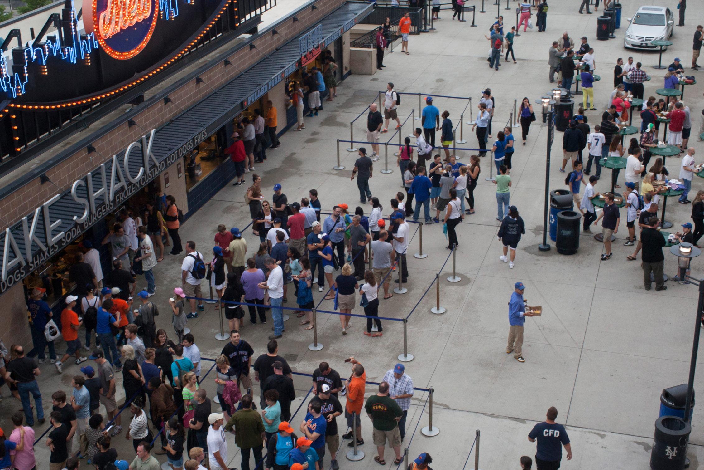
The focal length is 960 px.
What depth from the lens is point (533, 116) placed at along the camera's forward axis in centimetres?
2826

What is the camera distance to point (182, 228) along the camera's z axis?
2358 centimetres

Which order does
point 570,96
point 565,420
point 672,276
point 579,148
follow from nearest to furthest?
point 565,420
point 672,276
point 579,148
point 570,96

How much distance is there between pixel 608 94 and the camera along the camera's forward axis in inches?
1319

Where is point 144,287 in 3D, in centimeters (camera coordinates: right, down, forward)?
(-444, 113, 2048)

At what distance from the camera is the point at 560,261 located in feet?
70.2

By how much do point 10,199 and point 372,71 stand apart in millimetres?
20916

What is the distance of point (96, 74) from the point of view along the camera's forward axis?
20145 millimetres

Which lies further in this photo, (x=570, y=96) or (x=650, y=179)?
(x=570, y=96)

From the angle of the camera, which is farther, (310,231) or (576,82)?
(576,82)

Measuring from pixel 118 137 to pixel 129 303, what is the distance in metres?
4.00

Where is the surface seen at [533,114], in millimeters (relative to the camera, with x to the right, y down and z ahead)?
(5349, -3530, 28419)

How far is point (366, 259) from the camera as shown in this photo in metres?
20.8

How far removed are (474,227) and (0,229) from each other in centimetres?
1111

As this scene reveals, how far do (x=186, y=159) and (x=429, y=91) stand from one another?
38.6ft

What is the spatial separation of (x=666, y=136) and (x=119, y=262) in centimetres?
1579

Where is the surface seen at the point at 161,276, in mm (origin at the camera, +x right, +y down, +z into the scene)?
(-4214, 907, 21205)

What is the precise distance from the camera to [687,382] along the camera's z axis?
54.9 ft

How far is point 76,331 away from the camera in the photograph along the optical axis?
689 inches

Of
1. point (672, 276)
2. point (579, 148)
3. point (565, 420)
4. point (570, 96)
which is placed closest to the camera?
point (565, 420)

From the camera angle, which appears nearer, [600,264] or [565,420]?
[565,420]

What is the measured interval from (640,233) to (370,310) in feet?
21.5

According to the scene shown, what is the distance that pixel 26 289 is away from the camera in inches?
720
